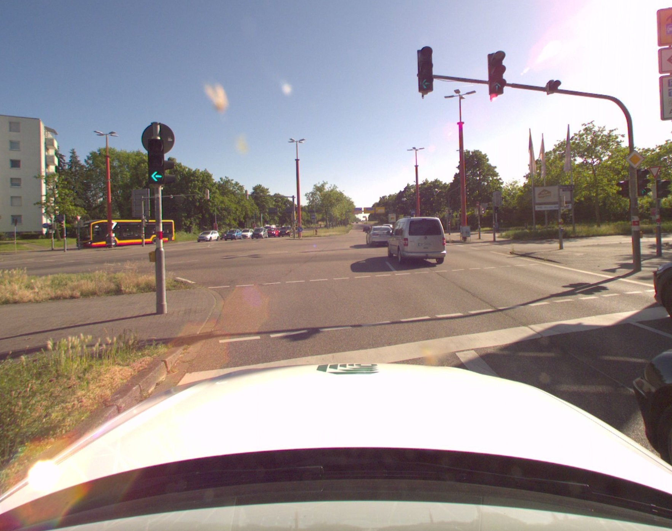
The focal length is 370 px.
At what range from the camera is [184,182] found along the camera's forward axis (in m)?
63.8

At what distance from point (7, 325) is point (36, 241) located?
5543 centimetres

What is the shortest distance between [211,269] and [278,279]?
3.93m

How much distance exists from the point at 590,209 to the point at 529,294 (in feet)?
261

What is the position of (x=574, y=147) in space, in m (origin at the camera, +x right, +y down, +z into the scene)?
(24.55, -11.96, 36.36)

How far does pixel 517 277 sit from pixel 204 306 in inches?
332

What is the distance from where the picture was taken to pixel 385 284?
32.0 feet

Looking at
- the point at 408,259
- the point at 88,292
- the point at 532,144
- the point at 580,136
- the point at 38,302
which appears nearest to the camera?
the point at 38,302

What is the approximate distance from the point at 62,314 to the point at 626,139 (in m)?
41.8

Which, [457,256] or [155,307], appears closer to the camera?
[155,307]

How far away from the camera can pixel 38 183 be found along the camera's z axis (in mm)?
56703

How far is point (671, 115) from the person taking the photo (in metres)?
9.11

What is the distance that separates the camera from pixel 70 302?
8.52 metres

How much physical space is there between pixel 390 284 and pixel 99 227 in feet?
143

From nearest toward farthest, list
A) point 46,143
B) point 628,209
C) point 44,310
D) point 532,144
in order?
point 44,310, point 532,144, point 46,143, point 628,209

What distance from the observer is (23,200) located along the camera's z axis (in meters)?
56.0

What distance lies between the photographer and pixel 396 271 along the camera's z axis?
40.8ft

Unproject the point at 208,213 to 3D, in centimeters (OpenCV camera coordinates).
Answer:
(-2531, -1033, 7377)

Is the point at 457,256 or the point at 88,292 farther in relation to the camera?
the point at 457,256

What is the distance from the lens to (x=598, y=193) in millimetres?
36013

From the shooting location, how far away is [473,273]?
11640mm

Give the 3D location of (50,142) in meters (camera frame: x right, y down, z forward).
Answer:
(-46.48, -19.89, 59.32)

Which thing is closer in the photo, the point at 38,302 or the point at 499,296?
the point at 499,296
